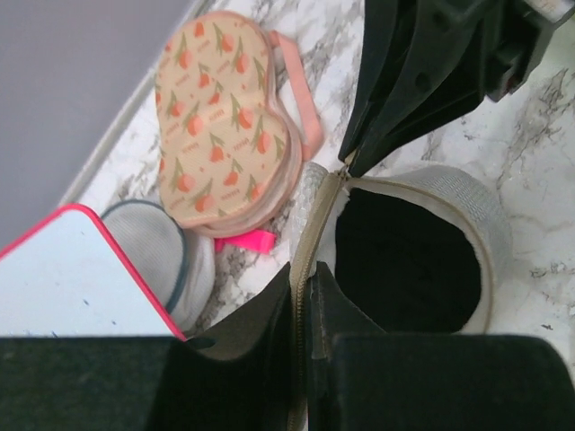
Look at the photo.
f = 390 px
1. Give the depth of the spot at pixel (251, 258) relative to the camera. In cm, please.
About 47.2 centimetres.
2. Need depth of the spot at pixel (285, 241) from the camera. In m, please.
About 0.454 metres.
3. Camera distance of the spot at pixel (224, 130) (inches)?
About 19.8 inches.
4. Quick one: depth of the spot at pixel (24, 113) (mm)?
About 559 millimetres.
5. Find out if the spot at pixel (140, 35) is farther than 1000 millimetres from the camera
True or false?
False.
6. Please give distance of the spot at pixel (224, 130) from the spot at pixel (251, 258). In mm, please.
About 166 millimetres.
